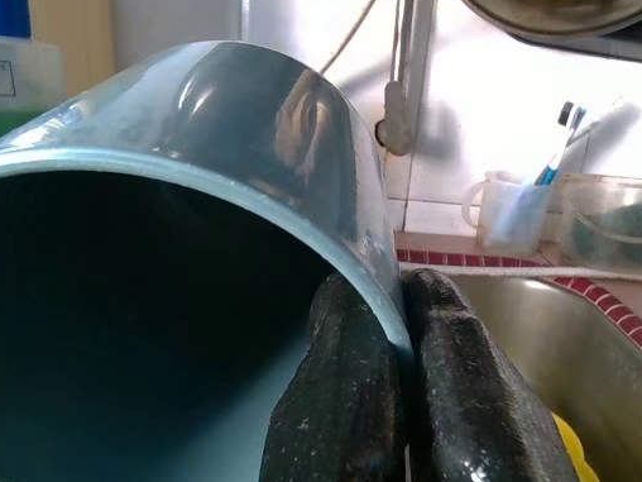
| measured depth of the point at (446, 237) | 56.9 cm |
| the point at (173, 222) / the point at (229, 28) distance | 42.7 cm |
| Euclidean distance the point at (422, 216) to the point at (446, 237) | 3.6 cm |
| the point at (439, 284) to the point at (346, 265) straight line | 2.7 cm |
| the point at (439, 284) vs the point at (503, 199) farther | the point at (503, 199) |
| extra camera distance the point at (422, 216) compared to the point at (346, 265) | 51.5 cm |
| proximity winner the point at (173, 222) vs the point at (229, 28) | the point at (173, 222) |
